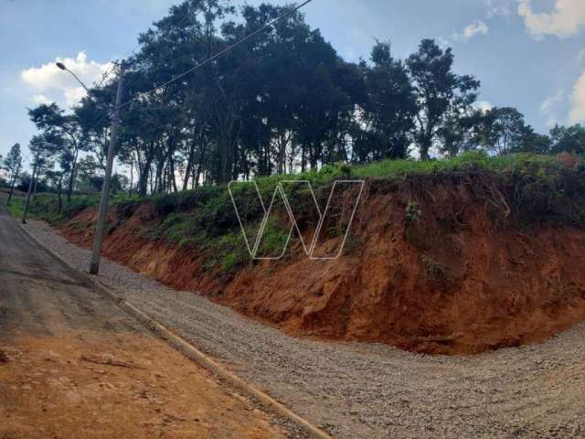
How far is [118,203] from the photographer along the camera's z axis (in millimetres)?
27891

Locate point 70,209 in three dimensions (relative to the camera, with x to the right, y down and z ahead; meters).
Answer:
(-18.60, -0.81, 37.28)

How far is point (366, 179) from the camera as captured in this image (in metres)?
12.8

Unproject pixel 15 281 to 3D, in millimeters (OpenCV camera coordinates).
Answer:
(-6962, 1548, 11148)

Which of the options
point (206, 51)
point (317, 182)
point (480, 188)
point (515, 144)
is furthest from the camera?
point (515, 144)

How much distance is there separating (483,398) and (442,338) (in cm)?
268

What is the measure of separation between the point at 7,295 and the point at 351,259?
299 inches

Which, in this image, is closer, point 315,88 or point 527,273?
point 527,273

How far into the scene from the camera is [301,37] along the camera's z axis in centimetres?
2705

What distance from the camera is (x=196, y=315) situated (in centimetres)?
1078

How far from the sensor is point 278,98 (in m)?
27.2

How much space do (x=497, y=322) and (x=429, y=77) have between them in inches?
918

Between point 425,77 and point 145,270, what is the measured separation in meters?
21.6

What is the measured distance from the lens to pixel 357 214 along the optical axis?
12.1 metres

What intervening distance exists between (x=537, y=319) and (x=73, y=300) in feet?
33.9

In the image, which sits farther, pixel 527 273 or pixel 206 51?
pixel 206 51

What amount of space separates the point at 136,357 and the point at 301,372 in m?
2.61

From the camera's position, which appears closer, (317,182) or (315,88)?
(317,182)

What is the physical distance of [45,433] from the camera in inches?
158

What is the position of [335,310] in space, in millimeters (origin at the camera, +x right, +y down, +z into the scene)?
(992, 2078, 10148)

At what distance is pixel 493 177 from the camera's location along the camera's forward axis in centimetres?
1178

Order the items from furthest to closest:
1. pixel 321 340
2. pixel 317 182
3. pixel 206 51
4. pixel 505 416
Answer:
1. pixel 206 51
2. pixel 317 182
3. pixel 321 340
4. pixel 505 416

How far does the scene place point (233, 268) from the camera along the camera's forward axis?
1408 centimetres
